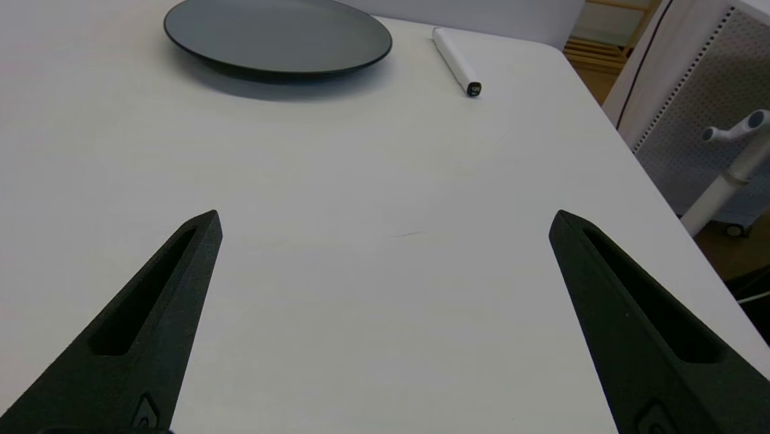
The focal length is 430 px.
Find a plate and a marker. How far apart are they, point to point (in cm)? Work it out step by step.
Plate: at (277, 33), depth: about 46.3 cm
Marker: at (457, 61), depth: about 45.6 cm
Gap across the image: about 19.5 cm
Depth gap = 46.3 - 45.6 = 0.7 cm
Total distance = sqrt(gap across the image^2 + depth gap^2) = sqrt(19.5^2 + 0.7^2) = 19.5 cm
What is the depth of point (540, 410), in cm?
18.8
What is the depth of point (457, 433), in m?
0.18
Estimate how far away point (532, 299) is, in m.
0.24
